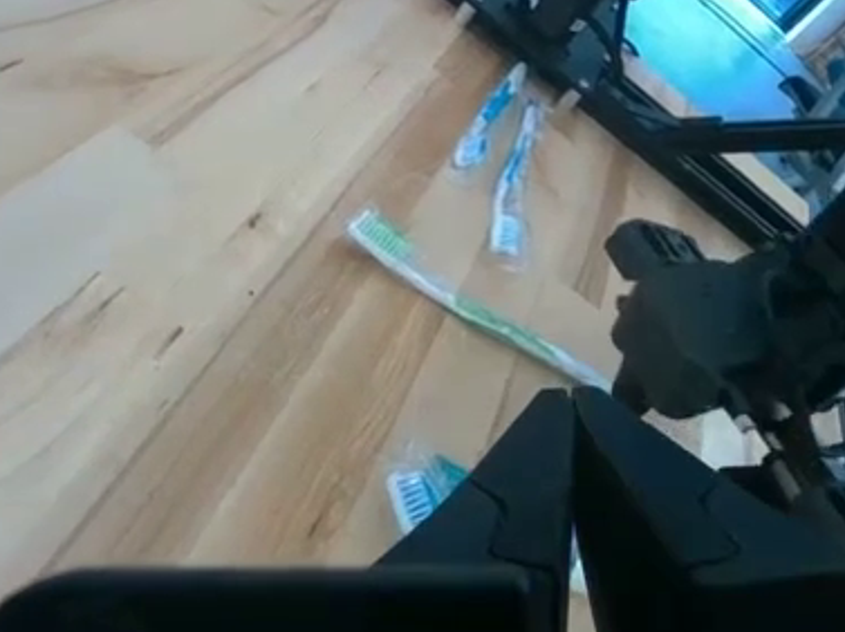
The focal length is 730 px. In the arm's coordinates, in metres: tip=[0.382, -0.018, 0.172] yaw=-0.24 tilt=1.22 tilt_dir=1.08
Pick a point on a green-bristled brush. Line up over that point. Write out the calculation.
Green-bristled brush: pixel (471, 310)
Spot straight below the gripper: below the picture
Offset right in the picture ≈ 0.081 m
Offset up in the picture ≈ 0.200 m
Picture right, in the arm's axes = (cos(yaw), sin(yaw)) = (cos(-0.24), sin(-0.24)) = (0.971, -0.238)
Picture up, in the arm's axes = (-sin(yaw), cos(yaw)) = (0.238, 0.971)
Move = offset right × picture right + offset up × picture up = 0.081 × (0.971, -0.238) + 0.200 × (0.238, 0.971) = (0.126, 0.175) m
Target = tip + move = (0.382, -0.018) + (0.126, 0.175) = (0.508, 0.157) m
Length of the move = √(0.126² + 0.175²) = 0.216 m
Lined up to begin with (within 0.02 m)? 0.216 ≥ 0.02, so no
